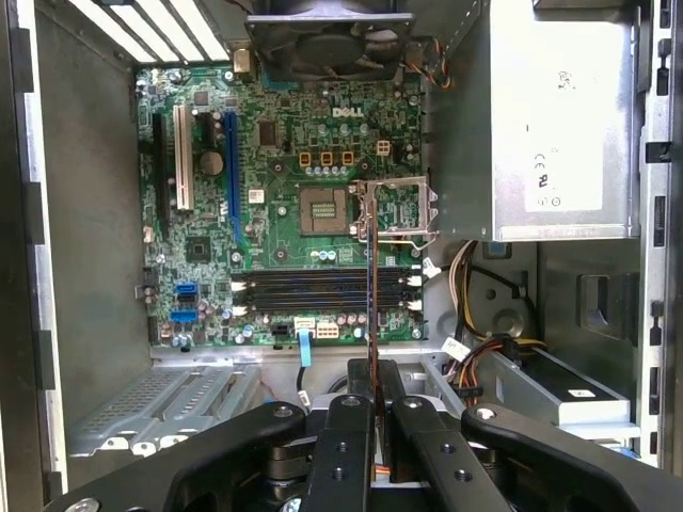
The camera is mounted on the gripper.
1. What distance is the board at pixel [278, 159] from the camera at in inches? A rough figure will do. Say it as you would aloud.
Fourteen inches.
2. Pick the farther one: the power supply at pixel [556, 118] or the slot rails at pixel [310, 288].
The slot rails.
3. Work out how far the spot at pixel [21, 146] is from the camera's viewpoint. Give it in inches. A rough figure will do. Say it as you would aloud.
Eight inches.
4. Is it the spot at pixel [629, 78] or the spot at pixel [138, 76] that's farther from the camera?
The spot at pixel [138, 76].
5. The spot at pixel [508, 441] is how far from the camera in inches? A rough figure will do. Say it as you would aloud.
Four inches.
6. Which is nearer to the camera, would you say: the spot at pixel [660, 155] or the spot at pixel [290, 152]?
The spot at pixel [660, 155].
7. How far is the spot at pixel [226, 63] from where the picture was taken in inches? A rough figure will do. Say it as you would aloud.
Fourteen inches.
8. Q: distance between the board at pixel [278, 159] and the slot rails at pixel [310, 288] in inches? A rough figure will do. Say it as you would aloud.
Five inches.
